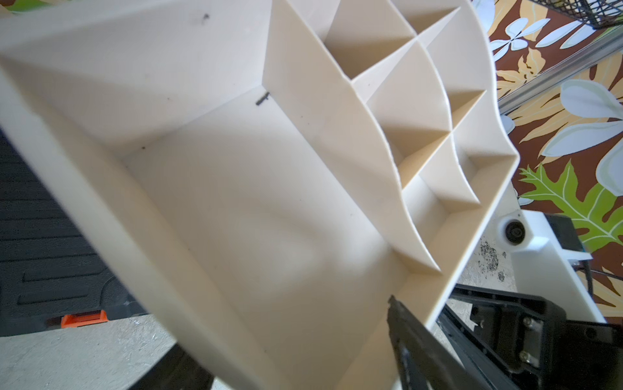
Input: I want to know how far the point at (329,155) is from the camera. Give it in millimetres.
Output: 123 millimetres.
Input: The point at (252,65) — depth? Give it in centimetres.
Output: 11.0 centimetres.
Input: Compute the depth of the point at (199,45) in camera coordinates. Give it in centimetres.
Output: 8.3 centimetres.
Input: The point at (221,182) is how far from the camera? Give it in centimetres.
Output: 10.8 centimetres.
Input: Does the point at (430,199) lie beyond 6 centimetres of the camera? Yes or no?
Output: Yes.
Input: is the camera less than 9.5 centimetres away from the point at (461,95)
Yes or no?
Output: No.
